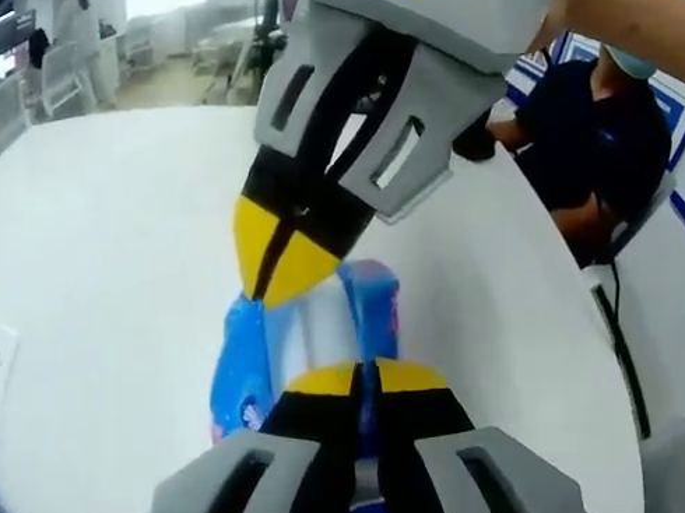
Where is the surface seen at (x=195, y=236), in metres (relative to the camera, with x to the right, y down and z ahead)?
(-0.131, -0.015, 0.238)

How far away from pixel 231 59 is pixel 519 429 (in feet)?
7.52

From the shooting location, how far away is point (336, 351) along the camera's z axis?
12.6 centimetres

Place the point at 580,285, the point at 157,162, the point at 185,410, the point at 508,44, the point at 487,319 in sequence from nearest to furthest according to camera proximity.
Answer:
the point at 508,44 → the point at 185,410 → the point at 487,319 → the point at 580,285 → the point at 157,162

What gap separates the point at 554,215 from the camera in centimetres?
53.6

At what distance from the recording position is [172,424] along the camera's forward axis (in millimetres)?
139

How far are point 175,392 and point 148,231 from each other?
0.506 feet

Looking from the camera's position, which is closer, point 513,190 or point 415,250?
point 415,250

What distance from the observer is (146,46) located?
254.7cm

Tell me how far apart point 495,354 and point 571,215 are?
1.707 feet

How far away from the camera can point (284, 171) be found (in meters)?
0.10

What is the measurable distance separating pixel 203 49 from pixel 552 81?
215.1 cm

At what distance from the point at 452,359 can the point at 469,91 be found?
174 millimetres

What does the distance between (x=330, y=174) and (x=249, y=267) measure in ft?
0.17

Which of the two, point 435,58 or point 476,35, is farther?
point 435,58

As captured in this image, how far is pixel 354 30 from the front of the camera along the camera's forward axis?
0.260ft

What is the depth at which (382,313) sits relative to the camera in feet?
0.44

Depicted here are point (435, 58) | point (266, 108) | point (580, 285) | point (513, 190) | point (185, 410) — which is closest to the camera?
point (435, 58)

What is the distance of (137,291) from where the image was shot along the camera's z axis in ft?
0.64

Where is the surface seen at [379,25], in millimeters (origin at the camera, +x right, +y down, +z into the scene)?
(11, -78, 77)

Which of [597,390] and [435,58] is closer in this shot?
[435,58]

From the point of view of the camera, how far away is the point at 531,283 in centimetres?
24.2

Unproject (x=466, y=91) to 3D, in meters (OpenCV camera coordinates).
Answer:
(0.039, -0.052, 0.077)
